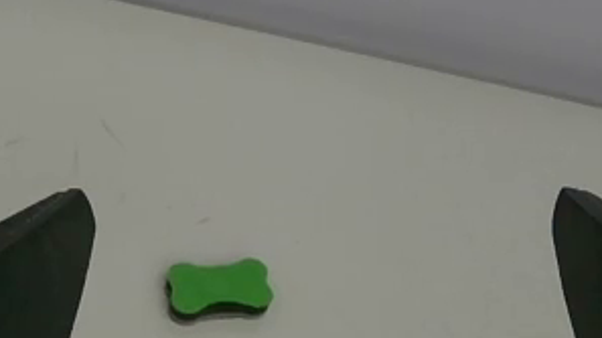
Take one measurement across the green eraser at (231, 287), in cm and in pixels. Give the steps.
Physical span ≈ 7.0 cm
Edge pixels: (169, 293), (268, 284)
Apparent span = √((268 - 169)² + (293 - 284)²) = 99 px
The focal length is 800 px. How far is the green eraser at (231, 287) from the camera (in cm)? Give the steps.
Distance = focal length · physical span / apparent span = 800 · 7.0 / 99 = 56.6 cm
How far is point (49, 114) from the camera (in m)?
0.651
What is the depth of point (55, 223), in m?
0.132
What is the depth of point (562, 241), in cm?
14.6
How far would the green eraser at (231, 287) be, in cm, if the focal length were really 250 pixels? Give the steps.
Distance = focal length · physical span / apparent span = 250 · 7.0 / 99 = 17.7 cm
